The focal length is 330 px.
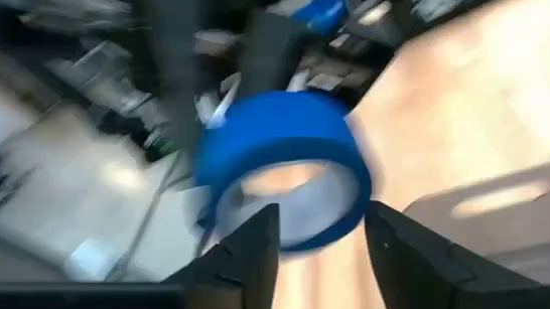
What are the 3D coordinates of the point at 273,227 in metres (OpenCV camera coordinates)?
(0.000, 0.019, 0.086)

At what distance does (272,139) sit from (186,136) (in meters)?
0.037

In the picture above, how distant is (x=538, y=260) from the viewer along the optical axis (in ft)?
0.759

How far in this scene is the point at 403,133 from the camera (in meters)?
0.399

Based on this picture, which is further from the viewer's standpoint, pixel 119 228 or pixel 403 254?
pixel 119 228

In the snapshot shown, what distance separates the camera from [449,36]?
1.558 ft

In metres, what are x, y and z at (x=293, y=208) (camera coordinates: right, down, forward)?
(0.008, 0.022, 0.129)

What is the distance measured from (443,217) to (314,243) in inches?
6.19

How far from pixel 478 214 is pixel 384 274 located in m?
0.184

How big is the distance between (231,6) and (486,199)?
209 mm

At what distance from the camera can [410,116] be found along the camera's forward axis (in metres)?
0.412

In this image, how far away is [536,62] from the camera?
354mm

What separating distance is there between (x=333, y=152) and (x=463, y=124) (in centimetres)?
32.3

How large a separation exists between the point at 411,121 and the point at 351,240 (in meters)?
0.173

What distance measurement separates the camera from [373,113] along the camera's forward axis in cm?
45.7

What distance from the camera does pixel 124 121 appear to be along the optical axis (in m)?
0.719

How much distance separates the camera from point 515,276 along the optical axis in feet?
0.191

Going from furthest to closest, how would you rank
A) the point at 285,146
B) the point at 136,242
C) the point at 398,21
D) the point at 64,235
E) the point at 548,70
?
1. the point at 64,235
2. the point at 136,242
3. the point at 398,21
4. the point at 548,70
5. the point at 285,146

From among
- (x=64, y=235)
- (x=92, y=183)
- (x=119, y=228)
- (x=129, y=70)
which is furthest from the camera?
(x=92, y=183)

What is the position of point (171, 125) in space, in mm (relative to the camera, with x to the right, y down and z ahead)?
(-37, -11, 120)

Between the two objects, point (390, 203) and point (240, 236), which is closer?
point (240, 236)

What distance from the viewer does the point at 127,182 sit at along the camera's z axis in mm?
2983
